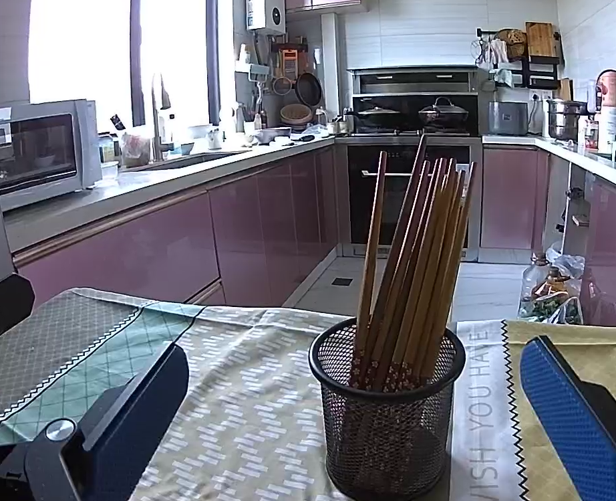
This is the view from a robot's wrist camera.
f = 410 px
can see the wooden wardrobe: no
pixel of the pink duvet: not found
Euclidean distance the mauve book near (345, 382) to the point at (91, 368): can't see any mauve book
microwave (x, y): (41, 152)
